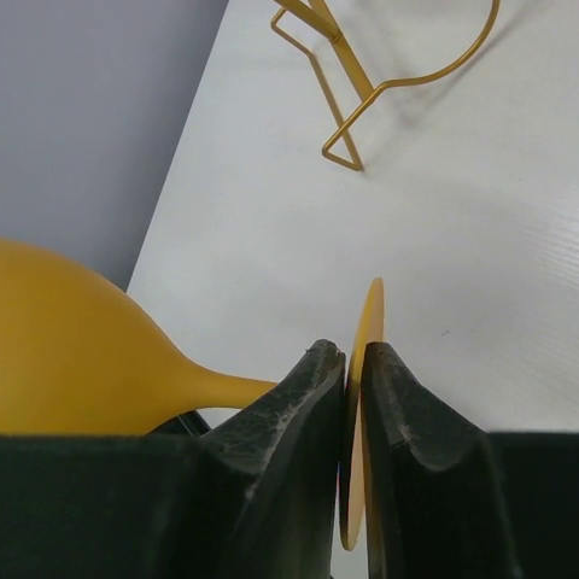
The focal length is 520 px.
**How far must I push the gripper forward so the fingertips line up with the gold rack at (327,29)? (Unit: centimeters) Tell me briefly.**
30.8 cm ahead.

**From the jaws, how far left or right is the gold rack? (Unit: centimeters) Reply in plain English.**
2.3 cm to the left to line up with the gold rack.

